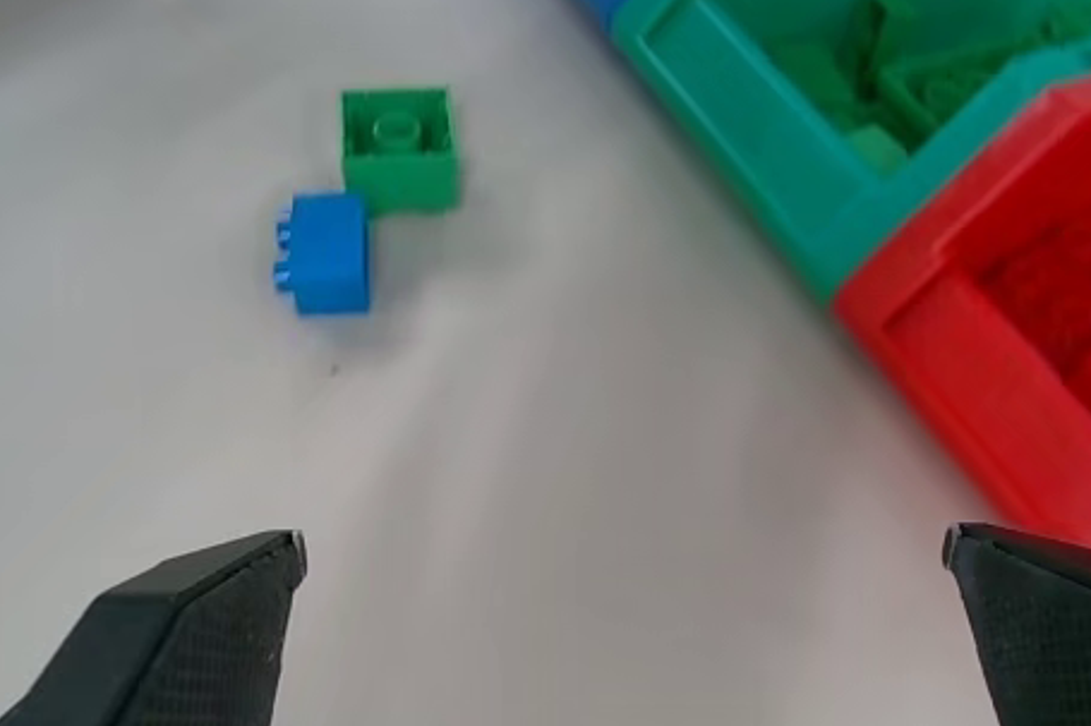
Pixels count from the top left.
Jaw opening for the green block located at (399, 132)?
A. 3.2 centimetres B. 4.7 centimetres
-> A. 3.2 centimetres
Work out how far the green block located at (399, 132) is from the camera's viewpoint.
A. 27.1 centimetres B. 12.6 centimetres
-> A. 27.1 centimetres
